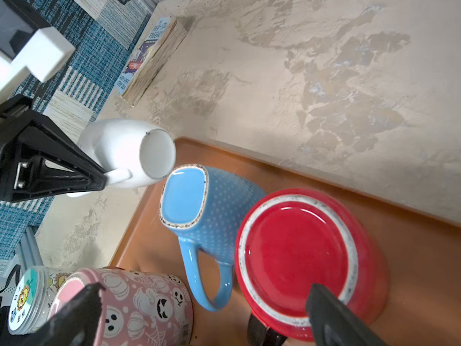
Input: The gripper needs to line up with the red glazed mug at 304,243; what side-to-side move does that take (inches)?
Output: Right by 2.4 inches.
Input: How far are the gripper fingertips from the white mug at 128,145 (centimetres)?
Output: 17.7 centimetres.
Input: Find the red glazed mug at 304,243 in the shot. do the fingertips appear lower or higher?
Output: Lower.
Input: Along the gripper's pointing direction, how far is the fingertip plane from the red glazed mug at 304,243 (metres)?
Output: 0.044 metres.
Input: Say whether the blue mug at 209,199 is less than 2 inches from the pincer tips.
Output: No.
